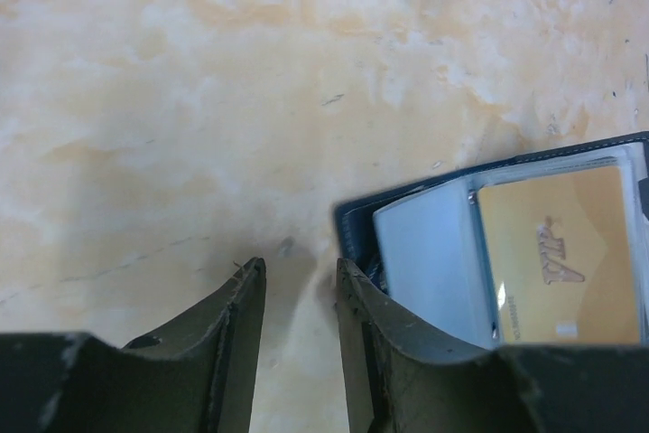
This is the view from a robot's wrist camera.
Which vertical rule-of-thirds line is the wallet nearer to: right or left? Right.
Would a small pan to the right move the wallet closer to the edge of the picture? No.
